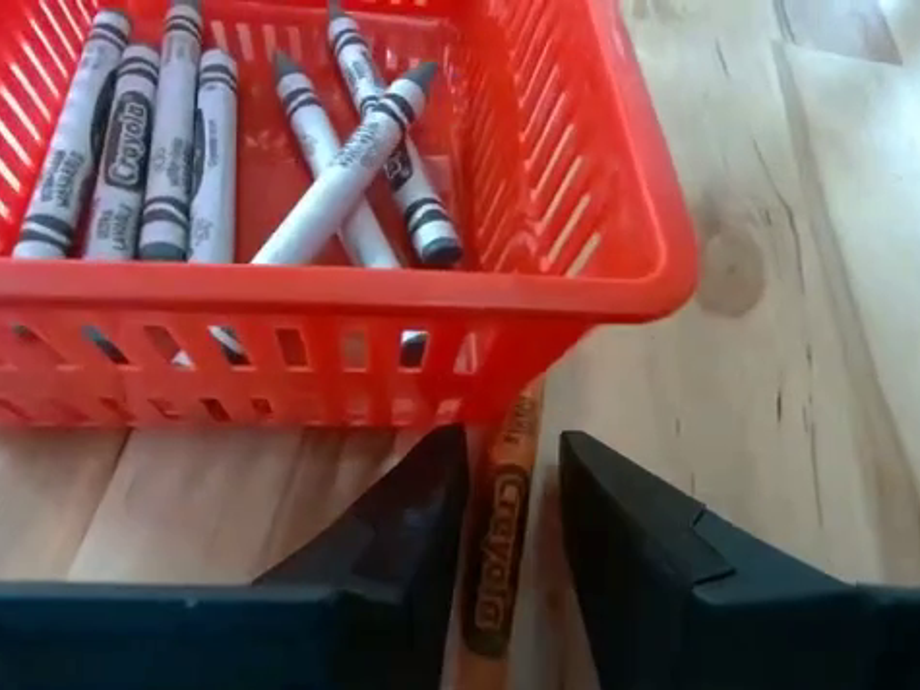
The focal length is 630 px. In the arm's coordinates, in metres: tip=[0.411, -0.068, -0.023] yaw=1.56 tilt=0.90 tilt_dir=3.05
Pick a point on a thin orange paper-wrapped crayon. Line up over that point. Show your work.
Thin orange paper-wrapped crayon: pixel (494, 545)
Where the gripper would land: (515, 463)
Gap right in the picture ≈ -0.005 m
Gap up in the picture ≈ -0.016 m
Picture right, in the arm's axes = (cos(yaw), sin(yaw)) = (cos(1.56), sin(1.56)) = (0.011, 1.000)
Picture up, in the arm's axes = (-sin(yaw), cos(yaw)) = (-1.000, 0.011)
Move = gap right * picture right + gap up * picture up = -0.005 * (0.011, 1.000) + (-0.016) * (-1.000, 0.011) = (0.016, -0.005) m
Goal = tip + move = (0.411, -0.068) + (0.016, -0.005) = (0.427, -0.073) m
Distance to move = sqrt(0.016^2 + (-0.005)^2) = 0.017 m
Lined up before the move (within 0.02 m)? 0.017 < 0.02, so yes
